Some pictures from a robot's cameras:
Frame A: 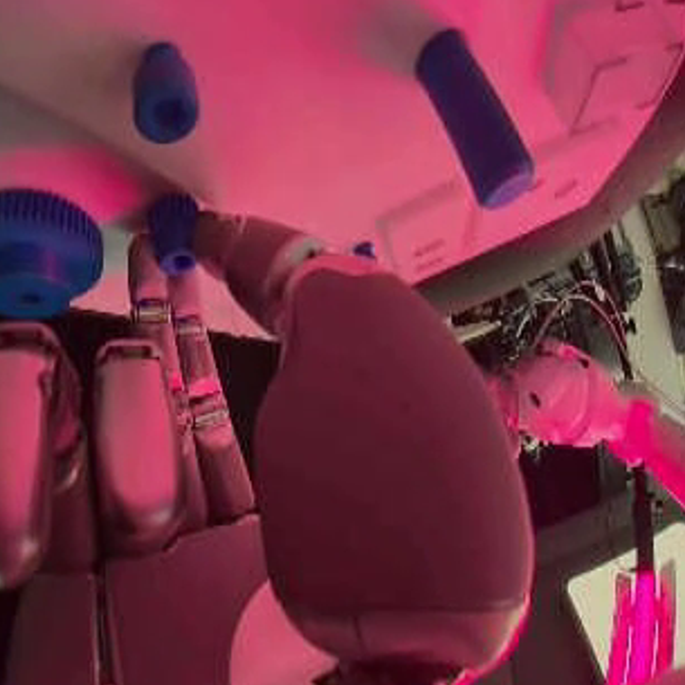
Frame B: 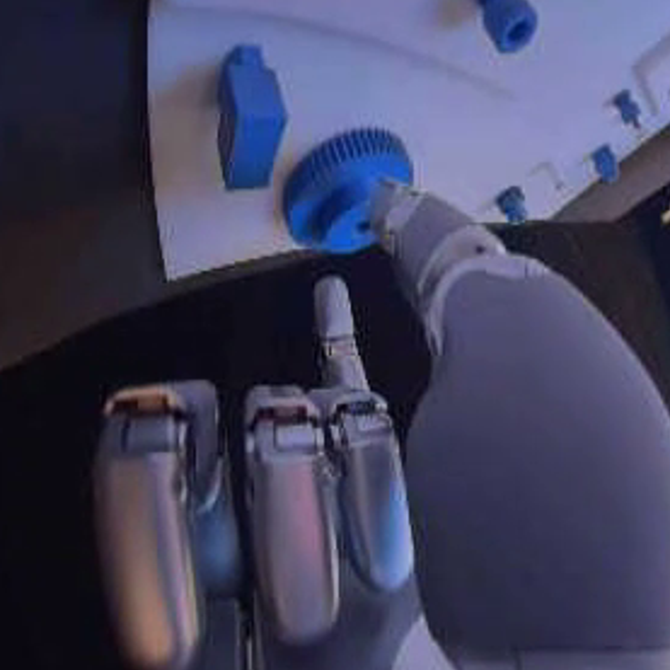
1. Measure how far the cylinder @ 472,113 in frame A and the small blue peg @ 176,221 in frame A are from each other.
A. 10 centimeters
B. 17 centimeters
A
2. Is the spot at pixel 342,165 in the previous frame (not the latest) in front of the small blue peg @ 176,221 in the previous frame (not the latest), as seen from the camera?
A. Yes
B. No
B
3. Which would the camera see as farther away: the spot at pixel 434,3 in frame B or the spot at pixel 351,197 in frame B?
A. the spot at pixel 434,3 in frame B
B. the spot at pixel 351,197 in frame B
B
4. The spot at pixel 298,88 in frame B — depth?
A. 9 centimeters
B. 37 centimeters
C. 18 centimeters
A
